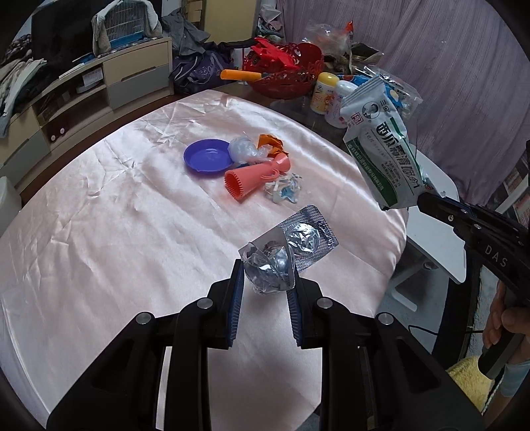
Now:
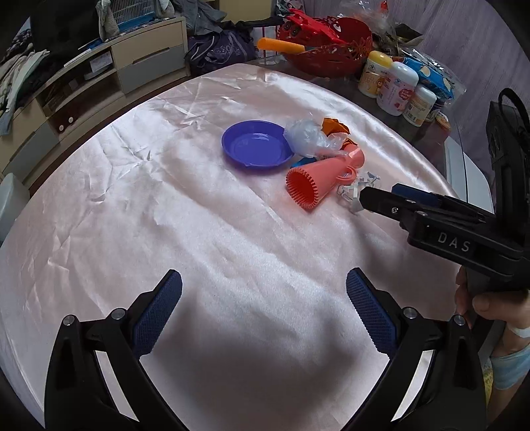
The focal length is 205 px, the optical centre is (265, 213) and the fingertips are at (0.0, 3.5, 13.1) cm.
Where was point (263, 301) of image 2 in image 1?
[201, 260]
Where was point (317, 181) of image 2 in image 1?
[244, 180]
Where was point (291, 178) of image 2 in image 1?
[227, 179]
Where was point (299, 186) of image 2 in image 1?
[232, 184]
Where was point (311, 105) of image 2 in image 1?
[258, 125]
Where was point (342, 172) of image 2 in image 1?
[267, 173]
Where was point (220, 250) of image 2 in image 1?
[176, 226]
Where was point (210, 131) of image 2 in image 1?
[178, 148]
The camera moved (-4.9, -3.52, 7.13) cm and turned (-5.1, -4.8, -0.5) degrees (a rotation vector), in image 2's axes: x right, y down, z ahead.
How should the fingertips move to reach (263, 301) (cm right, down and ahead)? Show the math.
In image 1: (201, 260)
Lens distortion: small
Corrected for the turn = (201, 260) rotated by (5.1, 4.8, 0.5) degrees = (220, 240)
Shift in y = 240 - 301 = -61 px
Pixels from centre = 240 - 213 = 27 px
Depth = (focal length · move down - pixels from centre · move ahead) / shift = (205 · (-3.52) - 27 · 7.13) / (-61) = (-721.6 - 192.51) / (-61) = -914.11 / (-61) = 15.0 cm
Right of the camera ≈ -0.1 cm
Down from the camera ≈ 6.9 cm
From the fingertips = (right, down, depth) - fingertips = (-0.1, 6.9, 15.0) - (0.0, 3.5, 13.1) = (-0.1, 3.4, 1.9) cm
Would the fingertips close on that exact spot? no
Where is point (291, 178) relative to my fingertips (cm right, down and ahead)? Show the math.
In image 1: (227, 179)
Lens distortion: small
Corrected for the turn = (227, 179) rotated by (5.1, 4.8, 0.5) degrees = (244, 160)
Shift in x = 244 - 291 = -47 px
Pixels from centre = 244 - 265 = -21 px
Depth = (focal length · move right - pixels from centre · move ahead) / shift = (205 · (-4.9) - (-21) · 7.13) / (-47) = (-1004.5 - (-149.73)) / (-47) = -854.77 / (-47) = 18.2 cm
Right of the camera = (x - centre x) · depth / focal length = (291 - 265) · 18.2 / 205 = 2.3 cm
Down from the camera = (y - centre y) · depth / focal length = (178 - 213) · 18.2 / 205 = -3.1 cm
From the fingertips = (right, down, depth) - fingertips = (2.3, -3.1, 18.2) - (0.0, 3.5, 13.1) = (2.3, -6.6, 5.1) cm
Would the fingertips close on that exact spot? no
